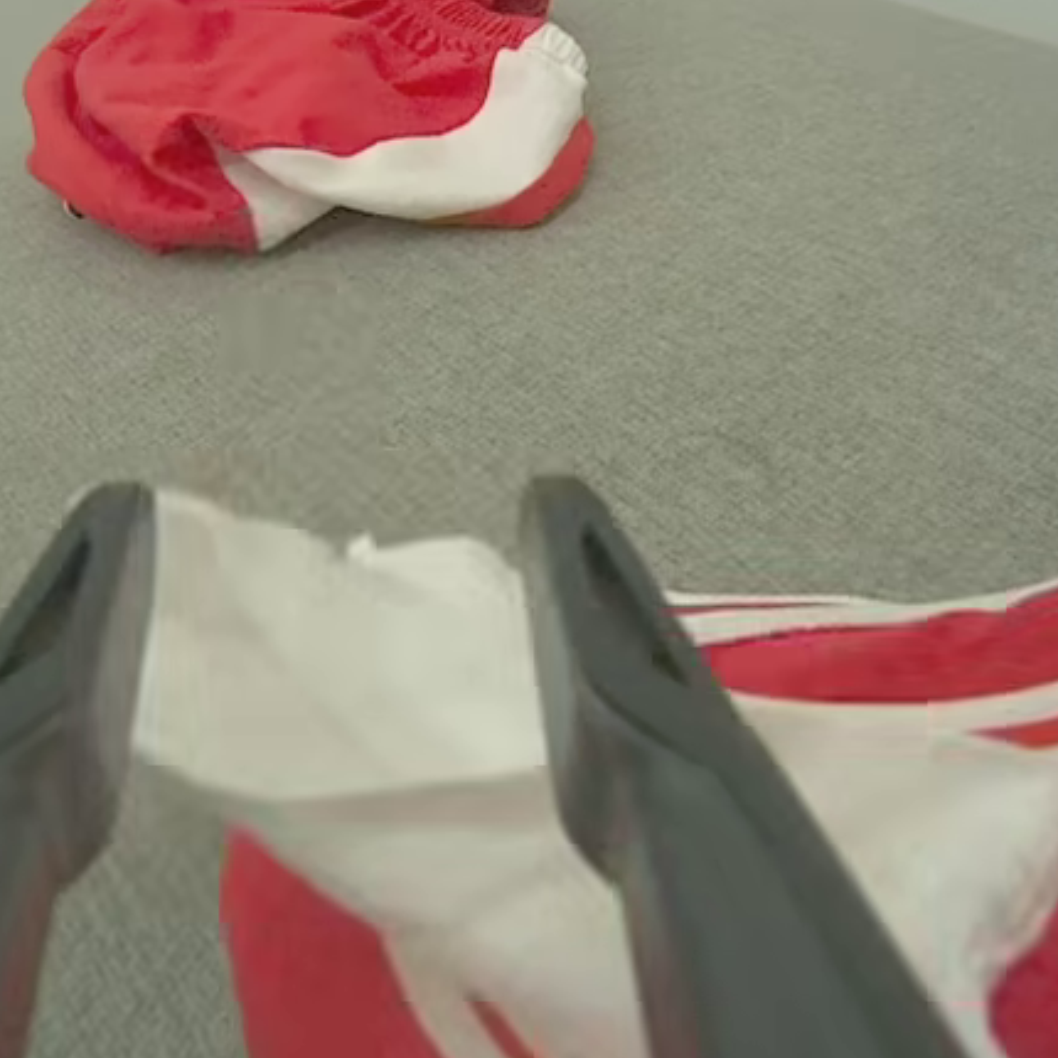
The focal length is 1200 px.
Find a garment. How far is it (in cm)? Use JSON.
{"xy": [294, 75], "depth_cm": 36.5}
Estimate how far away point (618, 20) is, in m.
0.459
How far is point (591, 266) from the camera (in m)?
0.308
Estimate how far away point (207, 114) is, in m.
0.354
